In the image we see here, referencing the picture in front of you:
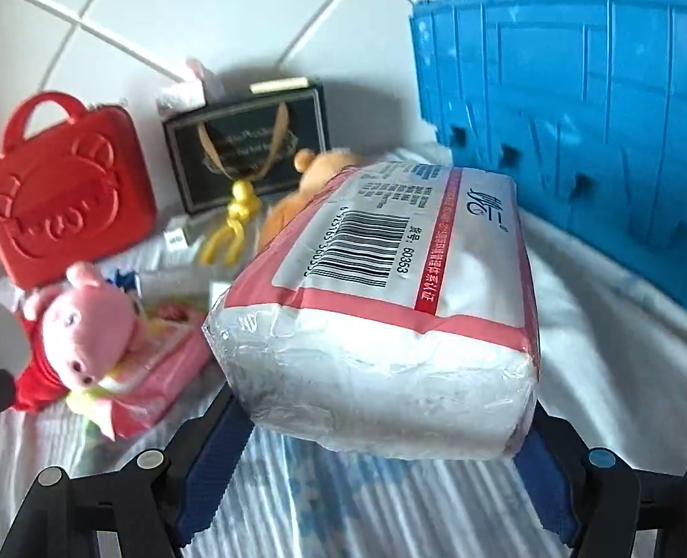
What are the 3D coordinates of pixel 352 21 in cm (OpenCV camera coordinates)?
(0.8, -53.3, 66.9)

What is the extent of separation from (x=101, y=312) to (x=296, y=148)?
17.92 inches

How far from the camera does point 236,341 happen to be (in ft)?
0.299

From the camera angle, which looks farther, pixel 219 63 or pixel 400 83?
pixel 400 83

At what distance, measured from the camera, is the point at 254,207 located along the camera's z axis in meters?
0.579

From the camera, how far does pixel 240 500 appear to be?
0.713 ft

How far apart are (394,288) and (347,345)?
1.6cm

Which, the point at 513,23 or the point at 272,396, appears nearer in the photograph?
the point at 272,396

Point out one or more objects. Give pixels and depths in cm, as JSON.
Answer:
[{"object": "blue crate", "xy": [634, 126], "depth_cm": 22.2}, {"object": "red-and-white tissue pack", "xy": [385, 313], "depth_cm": 7.9}]

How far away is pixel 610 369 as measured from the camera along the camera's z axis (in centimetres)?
24.4

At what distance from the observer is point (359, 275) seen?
8.8cm

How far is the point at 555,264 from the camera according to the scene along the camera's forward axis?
371 millimetres

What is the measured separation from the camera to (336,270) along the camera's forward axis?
0.294 feet

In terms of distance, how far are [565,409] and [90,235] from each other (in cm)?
63.3

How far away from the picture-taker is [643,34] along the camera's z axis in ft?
0.574

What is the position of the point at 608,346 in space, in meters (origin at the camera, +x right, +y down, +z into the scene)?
(0.221, 0.058, 0.264)

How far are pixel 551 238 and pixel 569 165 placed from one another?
0.116 m
